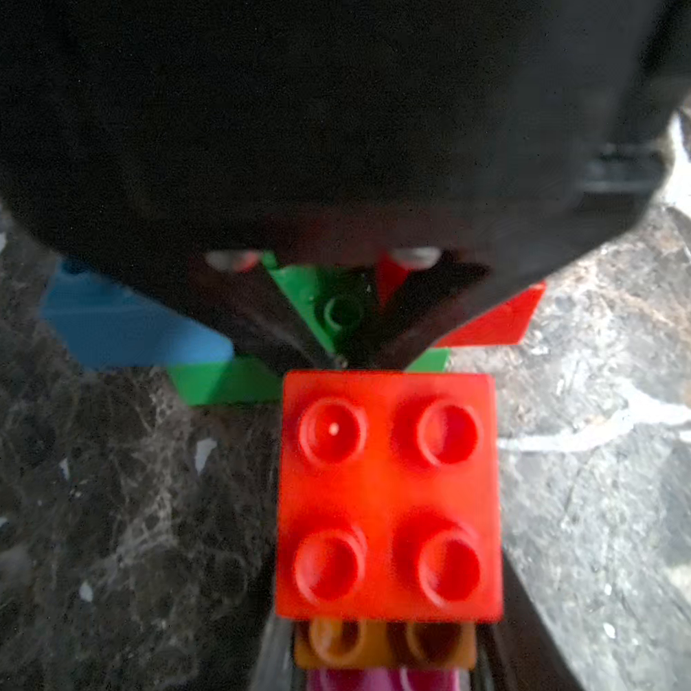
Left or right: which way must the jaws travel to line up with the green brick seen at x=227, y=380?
Looks like left.
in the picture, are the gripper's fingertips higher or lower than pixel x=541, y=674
In the picture, the gripper's fingertips appear higher than pixel x=541, y=674.
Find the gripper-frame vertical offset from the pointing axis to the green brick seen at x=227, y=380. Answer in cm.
You'd move 2.2 cm up.
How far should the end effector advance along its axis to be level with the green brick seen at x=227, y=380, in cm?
Still 2.5 cm.
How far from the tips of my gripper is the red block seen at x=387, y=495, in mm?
It measures 39 mm.
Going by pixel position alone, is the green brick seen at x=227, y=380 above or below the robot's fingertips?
In the photo, the green brick seen at x=227, y=380 is above the robot's fingertips.
